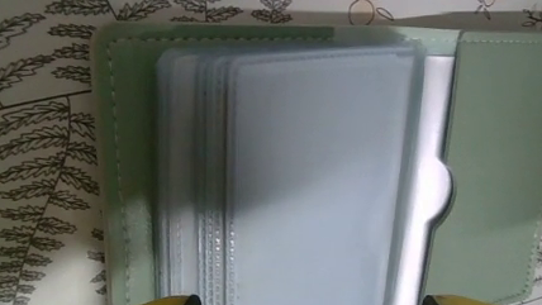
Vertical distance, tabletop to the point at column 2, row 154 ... 0.0cm
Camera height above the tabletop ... 10.5cm
